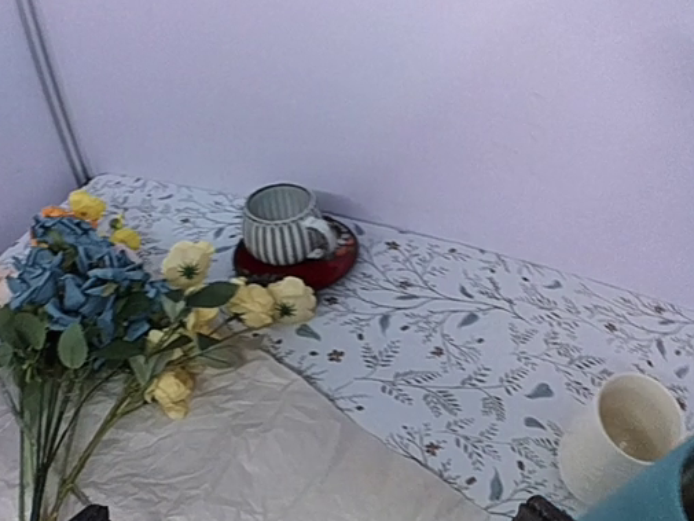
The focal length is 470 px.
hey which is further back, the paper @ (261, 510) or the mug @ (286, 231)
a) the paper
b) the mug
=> b)
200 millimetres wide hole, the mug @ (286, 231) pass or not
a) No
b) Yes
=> b)
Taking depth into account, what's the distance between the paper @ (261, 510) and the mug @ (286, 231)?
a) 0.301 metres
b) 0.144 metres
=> a)
